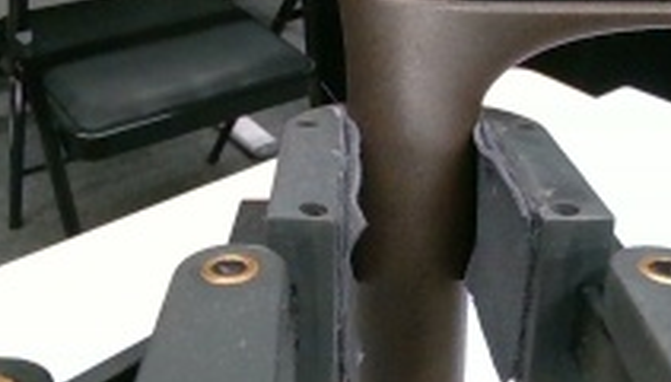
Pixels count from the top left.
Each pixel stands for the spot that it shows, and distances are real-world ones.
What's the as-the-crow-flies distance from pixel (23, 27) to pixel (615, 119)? 0.694 m
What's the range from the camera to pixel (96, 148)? 0.882 m
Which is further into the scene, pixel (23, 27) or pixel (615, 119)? pixel (23, 27)
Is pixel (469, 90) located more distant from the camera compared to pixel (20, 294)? no
